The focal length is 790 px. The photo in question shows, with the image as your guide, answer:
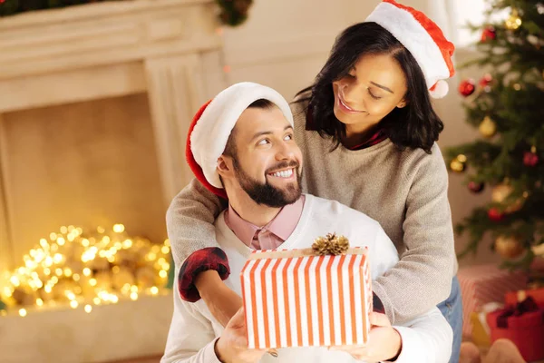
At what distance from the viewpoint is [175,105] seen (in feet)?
11.9

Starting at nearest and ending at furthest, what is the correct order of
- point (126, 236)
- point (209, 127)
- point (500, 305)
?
1. point (209, 127)
2. point (500, 305)
3. point (126, 236)

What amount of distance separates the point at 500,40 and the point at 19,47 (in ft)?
6.87

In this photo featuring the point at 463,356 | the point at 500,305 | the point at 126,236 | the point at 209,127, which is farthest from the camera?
the point at 126,236

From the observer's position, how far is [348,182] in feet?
5.84

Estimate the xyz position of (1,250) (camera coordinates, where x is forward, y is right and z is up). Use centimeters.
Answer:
(399, -136, -34)

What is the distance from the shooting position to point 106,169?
4051 mm

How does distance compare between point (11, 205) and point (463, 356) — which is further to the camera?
point (11, 205)

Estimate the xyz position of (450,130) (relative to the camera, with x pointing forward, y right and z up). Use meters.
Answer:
(3.75, 0.84, 0.24)

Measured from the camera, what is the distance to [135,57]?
3.60m

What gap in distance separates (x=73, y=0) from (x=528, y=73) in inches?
78.5

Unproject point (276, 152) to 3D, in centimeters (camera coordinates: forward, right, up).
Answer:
(146, 1, 5)

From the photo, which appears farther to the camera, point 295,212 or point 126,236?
point 126,236

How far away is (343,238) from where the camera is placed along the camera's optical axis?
1216 mm

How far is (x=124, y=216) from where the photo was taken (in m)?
4.05

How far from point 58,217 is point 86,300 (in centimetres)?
58

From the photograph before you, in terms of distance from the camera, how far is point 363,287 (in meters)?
1.14

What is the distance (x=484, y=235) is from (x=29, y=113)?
2356 mm

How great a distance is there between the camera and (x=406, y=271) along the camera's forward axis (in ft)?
4.84

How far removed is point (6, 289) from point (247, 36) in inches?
65.5

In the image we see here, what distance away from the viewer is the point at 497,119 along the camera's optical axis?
322 centimetres

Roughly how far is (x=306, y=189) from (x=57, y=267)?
228cm

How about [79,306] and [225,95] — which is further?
[79,306]
